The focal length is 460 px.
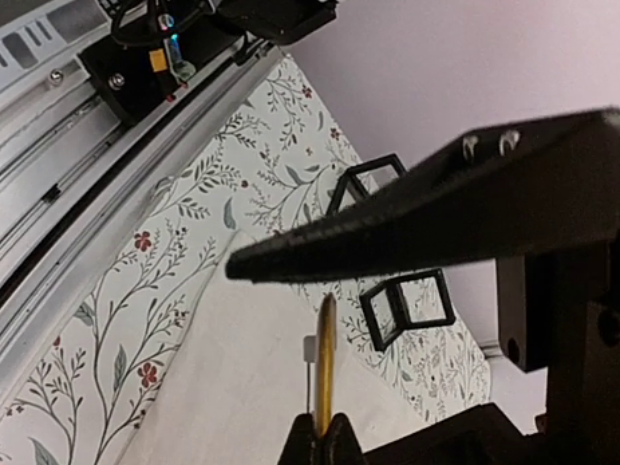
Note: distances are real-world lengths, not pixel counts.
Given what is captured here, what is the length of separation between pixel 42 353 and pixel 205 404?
127 millimetres

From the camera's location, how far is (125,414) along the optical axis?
0.262 meters

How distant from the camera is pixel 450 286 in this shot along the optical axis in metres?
0.766

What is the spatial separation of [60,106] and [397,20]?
1.290 ft

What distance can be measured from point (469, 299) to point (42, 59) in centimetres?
73.6

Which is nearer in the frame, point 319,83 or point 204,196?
point 204,196

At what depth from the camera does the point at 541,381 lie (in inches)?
29.43

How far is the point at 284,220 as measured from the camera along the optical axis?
439 millimetres

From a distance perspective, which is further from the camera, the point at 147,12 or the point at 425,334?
the point at 425,334

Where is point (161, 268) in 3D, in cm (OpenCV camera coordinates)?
(-10.6, 2.7, 31.5)

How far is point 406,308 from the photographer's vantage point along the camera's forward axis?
1.827 ft

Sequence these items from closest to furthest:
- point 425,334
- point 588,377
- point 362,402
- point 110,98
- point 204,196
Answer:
point 588,377
point 110,98
point 204,196
point 362,402
point 425,334

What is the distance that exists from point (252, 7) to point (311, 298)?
0.273m

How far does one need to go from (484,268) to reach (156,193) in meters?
0.569

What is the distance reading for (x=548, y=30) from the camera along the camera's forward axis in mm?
441

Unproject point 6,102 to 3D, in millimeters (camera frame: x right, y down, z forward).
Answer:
(-193, -78, 236)

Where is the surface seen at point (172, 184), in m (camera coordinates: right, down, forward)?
(-0.106, -0.036, 0.339)

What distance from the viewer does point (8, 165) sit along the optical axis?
0.771ft

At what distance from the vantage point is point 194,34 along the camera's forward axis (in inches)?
12.37

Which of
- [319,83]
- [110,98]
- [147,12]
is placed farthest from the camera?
[319,83]

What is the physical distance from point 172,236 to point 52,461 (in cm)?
18.0

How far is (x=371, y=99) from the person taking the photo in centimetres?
58.1

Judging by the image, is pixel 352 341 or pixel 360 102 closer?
pixel 352 341
